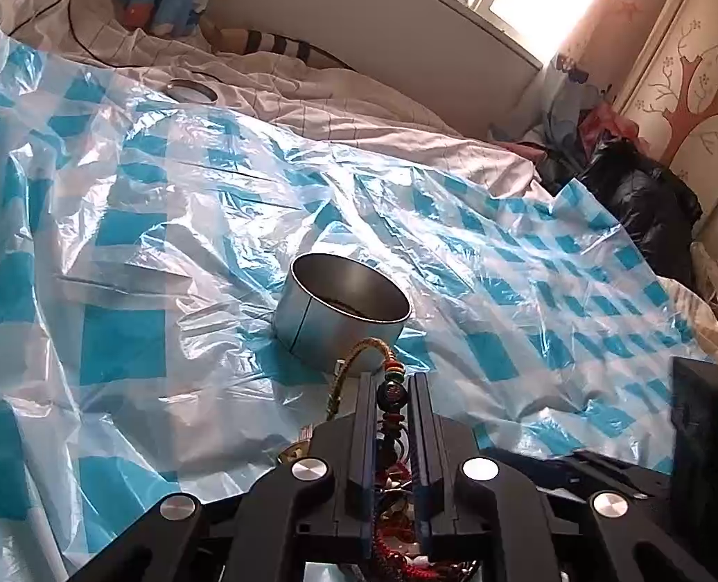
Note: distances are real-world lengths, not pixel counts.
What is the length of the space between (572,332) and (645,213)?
0.62 m

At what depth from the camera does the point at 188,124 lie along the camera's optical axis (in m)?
0.54

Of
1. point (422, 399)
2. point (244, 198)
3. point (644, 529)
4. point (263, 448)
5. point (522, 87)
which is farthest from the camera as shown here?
point (522, 87)

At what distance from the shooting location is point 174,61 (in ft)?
2.31

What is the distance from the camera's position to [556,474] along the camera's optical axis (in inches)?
8.01

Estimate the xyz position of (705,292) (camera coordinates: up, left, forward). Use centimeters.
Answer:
(-1.2, -101.5, 95.2)

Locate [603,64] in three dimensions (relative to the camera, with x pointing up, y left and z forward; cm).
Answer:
(81.7, -87.0, 119.6)

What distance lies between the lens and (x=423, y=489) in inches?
2.99

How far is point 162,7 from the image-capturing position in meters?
0.68

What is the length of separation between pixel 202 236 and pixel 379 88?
2.999 feet

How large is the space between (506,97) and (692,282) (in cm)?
90.6

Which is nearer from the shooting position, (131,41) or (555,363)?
(555,363)

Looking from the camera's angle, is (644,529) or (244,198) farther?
(244,198)

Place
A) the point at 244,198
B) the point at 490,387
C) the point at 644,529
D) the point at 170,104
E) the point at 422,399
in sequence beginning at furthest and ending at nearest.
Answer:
the point at 170,104 > the point at 244,198 > the point at 490,387 > the point at 422,399 > the point at 644,529

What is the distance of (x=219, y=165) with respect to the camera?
0.49 metres

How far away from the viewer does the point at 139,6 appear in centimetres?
64.9

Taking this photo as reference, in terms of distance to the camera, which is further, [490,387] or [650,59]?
[650,59]

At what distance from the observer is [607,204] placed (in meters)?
0.98

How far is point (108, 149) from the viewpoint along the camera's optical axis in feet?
1.30

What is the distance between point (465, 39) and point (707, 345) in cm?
114.0

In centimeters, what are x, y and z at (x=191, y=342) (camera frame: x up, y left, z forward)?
(-3.3, 10.8, 25.9)

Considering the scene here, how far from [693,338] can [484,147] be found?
2.397 ft

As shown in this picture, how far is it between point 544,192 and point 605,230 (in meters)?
0.22
